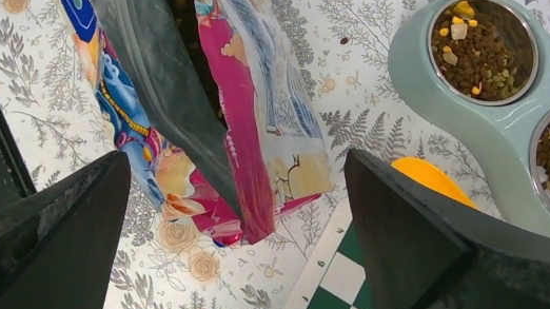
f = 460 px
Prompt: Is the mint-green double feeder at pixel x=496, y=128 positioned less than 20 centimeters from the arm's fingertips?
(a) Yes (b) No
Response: b

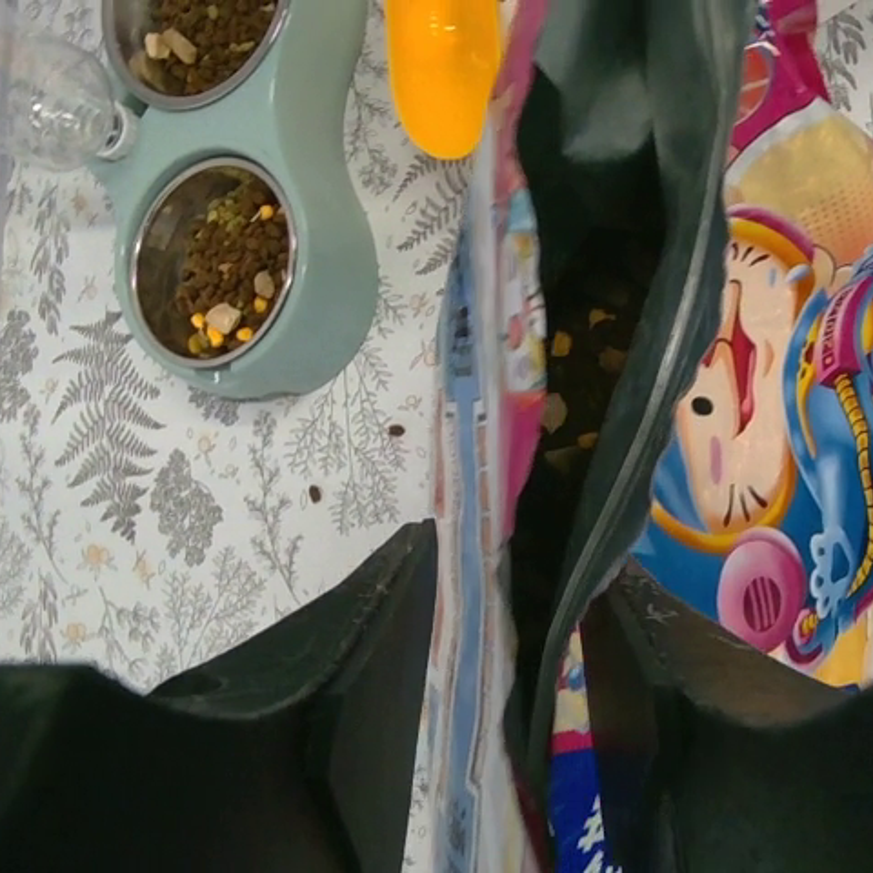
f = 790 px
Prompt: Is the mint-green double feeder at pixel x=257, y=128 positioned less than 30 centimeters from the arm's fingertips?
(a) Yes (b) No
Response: b

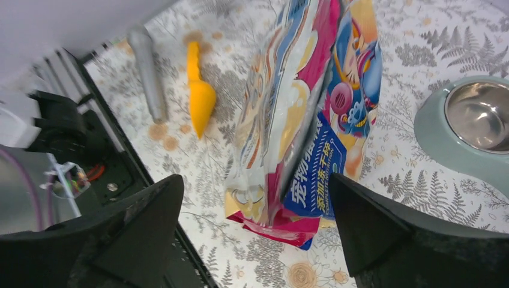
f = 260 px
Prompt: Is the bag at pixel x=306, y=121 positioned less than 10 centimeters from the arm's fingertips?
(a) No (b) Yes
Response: b

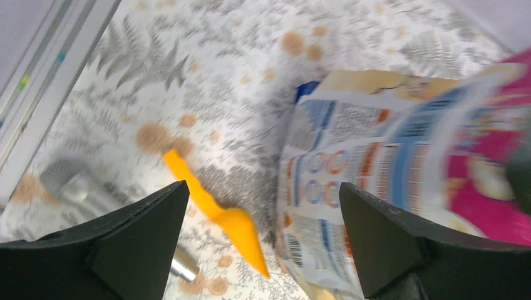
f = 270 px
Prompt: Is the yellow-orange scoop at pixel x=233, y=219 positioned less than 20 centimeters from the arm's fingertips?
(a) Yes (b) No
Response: b

